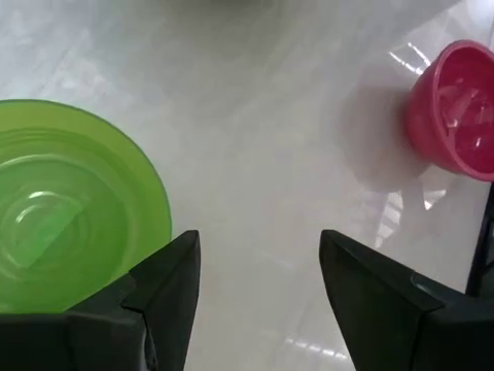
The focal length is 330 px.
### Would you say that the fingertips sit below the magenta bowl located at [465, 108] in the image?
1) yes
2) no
1

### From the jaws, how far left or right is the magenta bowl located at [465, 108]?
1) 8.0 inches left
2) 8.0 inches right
2

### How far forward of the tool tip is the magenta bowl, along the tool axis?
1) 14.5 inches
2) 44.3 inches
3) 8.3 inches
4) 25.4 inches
3

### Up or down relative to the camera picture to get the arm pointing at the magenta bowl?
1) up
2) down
1

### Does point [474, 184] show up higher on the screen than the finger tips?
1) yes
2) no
1

